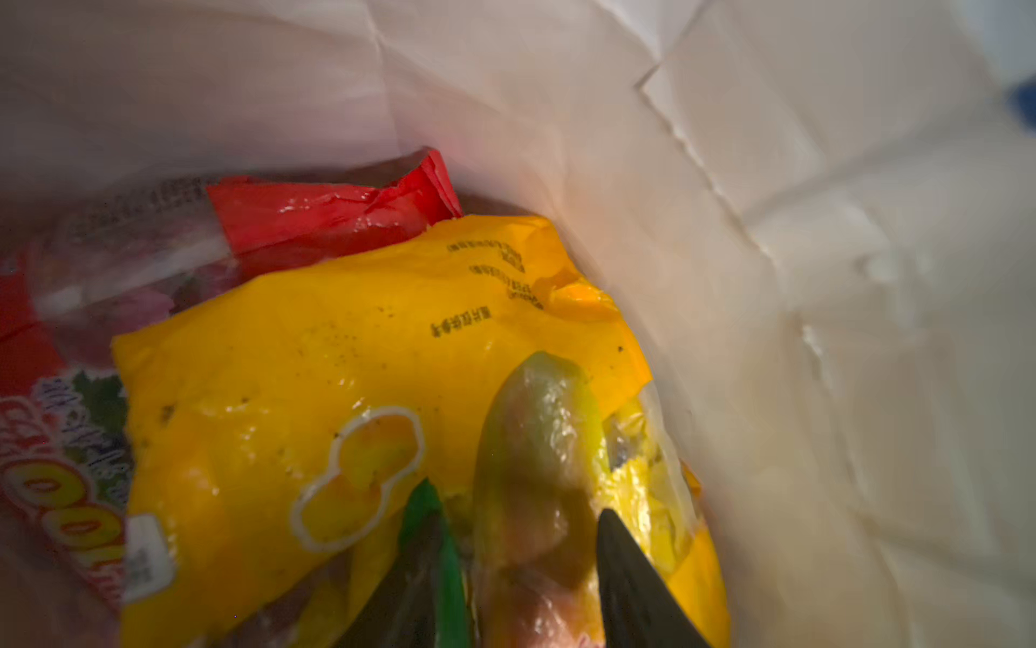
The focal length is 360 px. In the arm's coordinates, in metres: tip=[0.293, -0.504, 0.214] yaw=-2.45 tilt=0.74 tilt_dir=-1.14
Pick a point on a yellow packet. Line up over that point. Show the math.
Yellow packet: at (336, 347)
Going straight down, the gripper lands at: (515, 534)
Offset right in the image ≈ -0.044 m
Offset up in the image ≈ 0.042 m
Image right, in the arm's axes = (cos(yaw), sin(yaw)) = (cos(-2.45), sin(-2.45)) = (-0.770, -0.638)
Image up, in the arm's axes = (-sin(yaw), cos(yaw)) = (0.638, -0.770)
Move = offset right × image right + offset up × image up = -0.044 × (-0.770, -0.638) + 0.042 × (0.638, -0.770) = (0.061, -0.004) m
Goal = tip + move = (0.293, -0.504) + (0.061, -0.004) = (0.354, -0.508) m
Distance to move = √(0.061² + (-0.004)²) = 0.061 m
Lined up to begin with (within 0.02 m)? 0.061 ≥ 0.02, so no
